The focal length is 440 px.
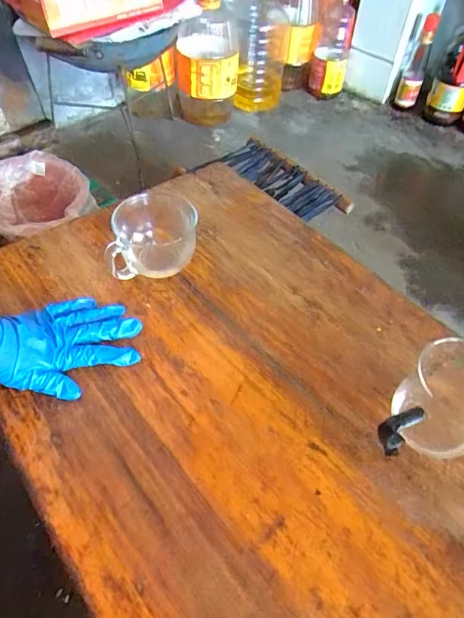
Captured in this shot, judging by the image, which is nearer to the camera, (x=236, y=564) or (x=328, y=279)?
(x=236, y=564)

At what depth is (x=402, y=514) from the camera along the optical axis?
393 mm

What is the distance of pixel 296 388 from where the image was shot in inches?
18.71

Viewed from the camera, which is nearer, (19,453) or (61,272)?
(19,453)

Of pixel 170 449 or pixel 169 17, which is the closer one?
pixel 170 449

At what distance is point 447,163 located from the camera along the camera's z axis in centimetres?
112.2

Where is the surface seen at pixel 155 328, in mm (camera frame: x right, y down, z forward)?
(-90, 23, 514)

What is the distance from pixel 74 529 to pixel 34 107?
856 millimetres

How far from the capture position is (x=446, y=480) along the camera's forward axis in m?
0.41

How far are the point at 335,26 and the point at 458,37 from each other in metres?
0.31

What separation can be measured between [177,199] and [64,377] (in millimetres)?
327

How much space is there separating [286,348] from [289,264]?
0.425ft

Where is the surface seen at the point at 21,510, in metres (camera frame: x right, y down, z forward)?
(-0.292, 0.279, 0.600)

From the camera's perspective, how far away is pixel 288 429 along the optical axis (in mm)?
442

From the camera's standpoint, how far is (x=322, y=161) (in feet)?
3.68

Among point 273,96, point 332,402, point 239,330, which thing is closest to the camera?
point 332,402

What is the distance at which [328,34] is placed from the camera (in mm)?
1215

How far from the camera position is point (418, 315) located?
532 mm

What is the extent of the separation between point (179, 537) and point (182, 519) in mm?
15

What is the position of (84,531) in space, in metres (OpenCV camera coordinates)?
(-0.127, 0.192, 0.375)

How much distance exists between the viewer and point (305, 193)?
77.6cm

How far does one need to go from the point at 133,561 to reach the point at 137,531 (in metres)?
0.02

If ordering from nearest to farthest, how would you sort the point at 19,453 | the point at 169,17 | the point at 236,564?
the point at 236,564 < the point at 19,453 < the point at 169,17
